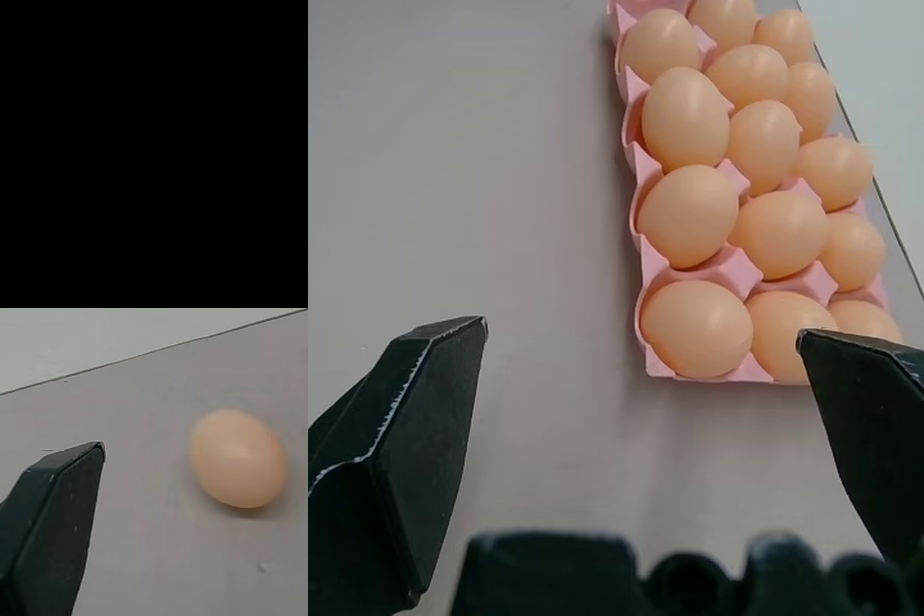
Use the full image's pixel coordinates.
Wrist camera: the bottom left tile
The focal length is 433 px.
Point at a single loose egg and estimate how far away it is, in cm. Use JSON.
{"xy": [238, 457], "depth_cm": 17.9}
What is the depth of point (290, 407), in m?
0.237
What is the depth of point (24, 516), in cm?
6.7
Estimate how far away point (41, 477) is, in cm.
7.6
